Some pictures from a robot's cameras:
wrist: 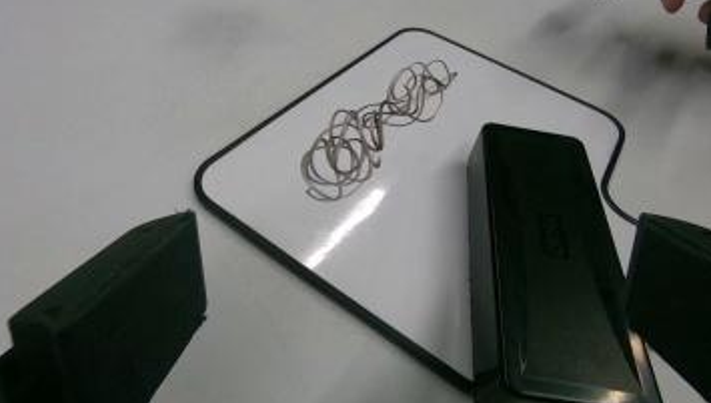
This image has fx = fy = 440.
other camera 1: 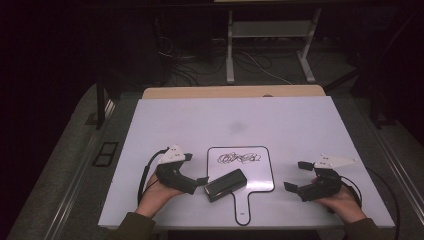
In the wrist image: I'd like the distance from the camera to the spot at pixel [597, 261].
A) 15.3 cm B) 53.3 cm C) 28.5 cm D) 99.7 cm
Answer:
A
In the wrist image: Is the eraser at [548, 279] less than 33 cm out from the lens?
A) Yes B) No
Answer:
A
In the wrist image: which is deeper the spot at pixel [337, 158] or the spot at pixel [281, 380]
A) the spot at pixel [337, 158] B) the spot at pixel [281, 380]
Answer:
A
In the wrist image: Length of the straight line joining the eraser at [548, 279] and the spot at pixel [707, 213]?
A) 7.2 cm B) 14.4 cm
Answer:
B
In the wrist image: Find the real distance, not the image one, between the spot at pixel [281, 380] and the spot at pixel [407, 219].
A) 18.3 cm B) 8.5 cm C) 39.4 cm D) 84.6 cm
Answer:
B
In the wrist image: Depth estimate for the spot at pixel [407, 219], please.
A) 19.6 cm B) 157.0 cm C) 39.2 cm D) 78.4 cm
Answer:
A
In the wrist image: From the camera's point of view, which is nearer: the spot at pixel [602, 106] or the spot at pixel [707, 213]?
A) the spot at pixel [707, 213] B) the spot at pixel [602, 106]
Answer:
A
